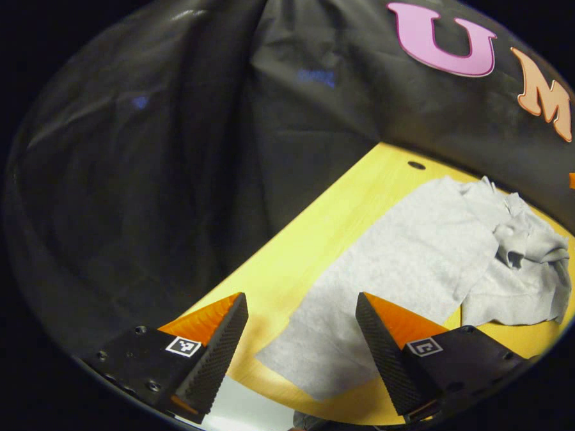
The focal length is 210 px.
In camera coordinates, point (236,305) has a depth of 12 centimetres.
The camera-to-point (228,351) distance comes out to 9 centimetres.
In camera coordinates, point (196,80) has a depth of 31 centimetres.
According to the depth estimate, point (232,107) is 46 centimetres from the camera.
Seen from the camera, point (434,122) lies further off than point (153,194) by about 7 centimetres.
